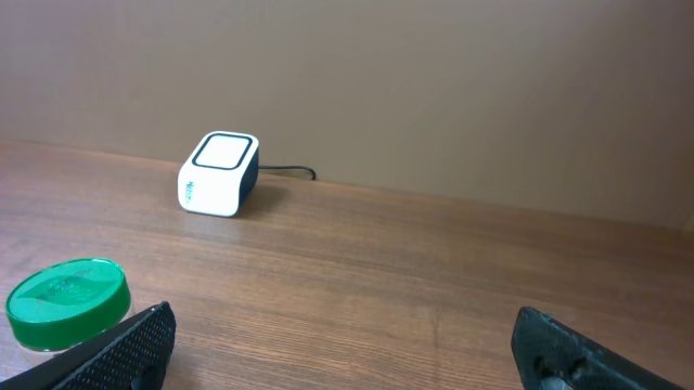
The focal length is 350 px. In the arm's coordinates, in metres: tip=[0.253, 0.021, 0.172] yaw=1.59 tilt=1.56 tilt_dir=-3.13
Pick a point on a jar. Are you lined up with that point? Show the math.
Jar: pixel (71, 301)
Where the gripper would land if lowered straight down: below the picture
Gap right in the picture: about -0.167 m
Gap up in the picture: about 0.100 m
Picture right, in the arm's axes = (cos(yaw), sin(yaw)) = (cos(1.59), sin(1.59)) = (-0.019, 1.000)
Picture up, in the arm's axes = (-sin(yaw), cos(yaw)) = (-1.000, -0.019)
Move = gap right * picture right + gap up * picture up = -0.167 * (-0.019, 1.000) + 0.100 * (-1.000, -0.019) = (-0.097, -0.169) m
Target = tip + move = (0.253, 0.021) + (-0.097, -0.169) = (0.156, -0.148) m
Length of the move = sqrt((-0.097)^2 + (-0.169)^2) = 0.195 m
Lined up (within 0.02 m)? 0.195 >= 0.02, so no
